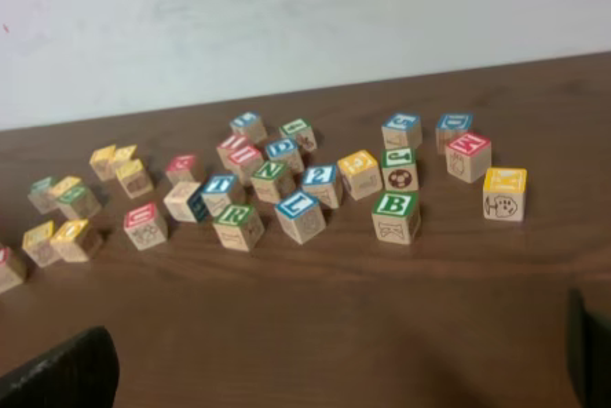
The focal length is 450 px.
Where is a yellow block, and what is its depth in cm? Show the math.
Location: (505, 178)
Opposite edges: (485, 179), (526, 181)
Apparent span = sqrt((526 - 485)**2 + (181 - 179)**2) = 41 px
Actual span ~ 3.1 cm
Distance = focal length * actual span / apparent span = 450 * 3.1 / 41 = 34.0 cm
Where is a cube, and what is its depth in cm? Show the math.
Location: (468, 150)
Opposite edges: (468, 133), (468, 182)
Apparent span = 182 - 133 = 49 px
Actual span ~ 4.6 cm
Distance = focal length * actual span / apparent span = 450 * 4.6 / 49 = 42.2 cm
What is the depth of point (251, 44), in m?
0.625
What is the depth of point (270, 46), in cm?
62.0
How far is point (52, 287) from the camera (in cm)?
42.9
